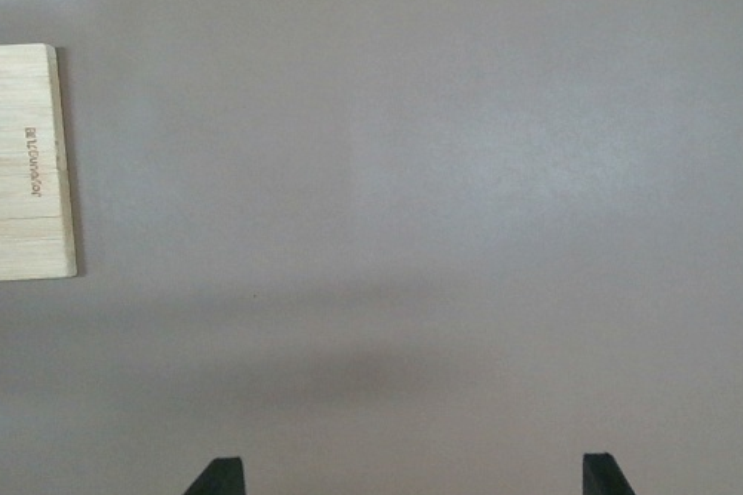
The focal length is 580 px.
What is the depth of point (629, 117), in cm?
58.8
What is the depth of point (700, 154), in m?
0.59
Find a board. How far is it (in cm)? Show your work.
Location: (24, 206)
Edge pixels: (17, 45), (26, 279)
Apparent span = √((26 − 17)² + (279 − 45)²) = 234 px
Real span ≈ 23.5 cm
Depth = focal length × real span ÷ apparent span = 580 × 23.5 ÷ 234 = 58.2 cm
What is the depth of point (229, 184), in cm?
59.3
